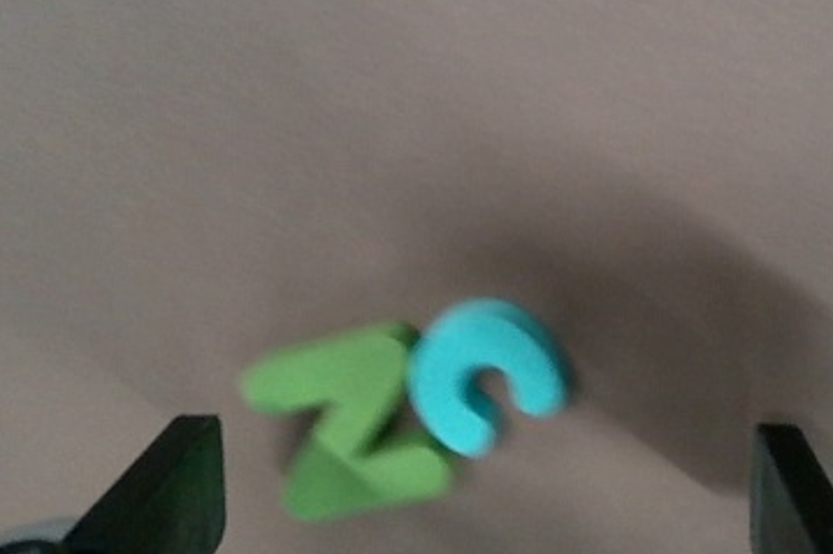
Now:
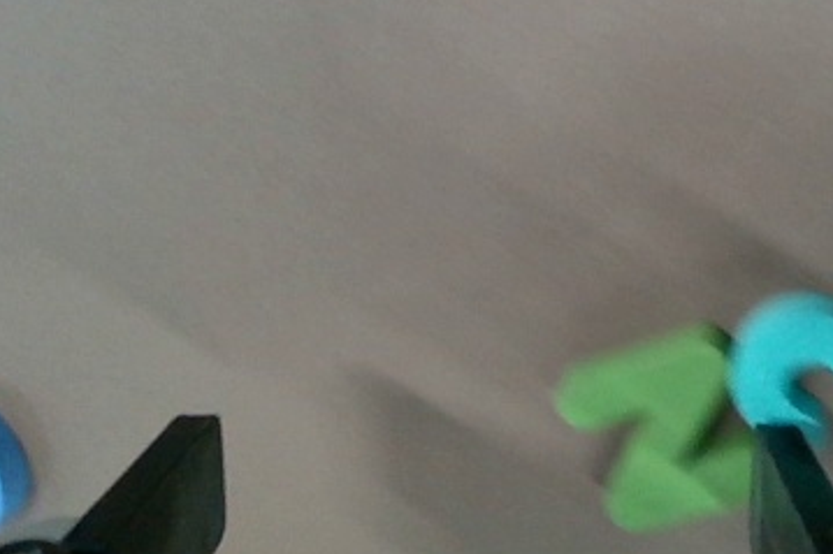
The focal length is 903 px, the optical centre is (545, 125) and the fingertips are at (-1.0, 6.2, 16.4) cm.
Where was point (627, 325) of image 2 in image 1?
[326, 318]
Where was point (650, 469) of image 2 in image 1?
[328, 461]
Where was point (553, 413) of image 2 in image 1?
[242, 400]
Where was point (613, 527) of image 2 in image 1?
[286, 517]
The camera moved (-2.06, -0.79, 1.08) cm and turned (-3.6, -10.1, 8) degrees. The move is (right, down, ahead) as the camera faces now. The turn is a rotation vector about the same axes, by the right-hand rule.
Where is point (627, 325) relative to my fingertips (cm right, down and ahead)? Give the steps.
In image 1: (326, 318)
Lens distortion: small
Without the rotation = (326, 318) rotated by (3.6, 10.1, -8) degrees = (514, 272)
Shift in x = 514 - 627 = -113 px
Pixels from centre = 514 - 545 = -31 px
Depth = (focal length · move right - pixels from centre · move ahead) / shift = (903 · (-2.06) - (-31) · 1.08) / (-113) = (-1860.18 - (-33.48)) / (-113) = -1826.7 / (-113) = 16.2 cm
Right of the camera = (x - centre x) · depth / focal length = (627 - 545) · 16.2 / 903 = 1.5 cm
Down from the camera = (y - centre y) · depth / focal length = (325 - 125) · 16.2 / 903 = 3.6 cm
From the fingertips = (right, down, depth) - fingertips = (1.5, 3.6, 16.2) - (-1.0, 6.2, 16.4) = (2.5, -2.6, -0.2) cm
Is that point where the fingertips would close? no
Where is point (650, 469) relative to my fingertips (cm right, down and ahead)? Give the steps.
In image 1: (328, 461)
Lens distortion: small
Without the rotation = (328, 461) rotated by (3.6, 10.1, -8) degrees = (536, 406)
Shift in x = 536 - 650 = -114 px
Pixels from centre = 536 - 545 = -9 px
Depth = (focal length · move right - pixels from centre · move ahead) / shift = (903 · (-2.06) - (-9) · 1.08) / (-114) = (-1860.18 - (-9.72)) / (-114) = -1850.46 / (-114) = 16.2 cm
Right of the camera = (x - centre x) · depth / focal length = (650 - 545) · 16.2 / 903 = 1.9 cm
Down from the camera = (y - centre y) · depth / focal length = (469 - 125) · 16.2 / 903 = 6.2 cm
From the fingertips = (right, down, depth) - fingertips = (1.9, 6.2, 16.2) - (-1.0, 6.2, 16.4) = (2.9, 0.0, -0.2) cm
Is that point where the fingertips would close? maybe
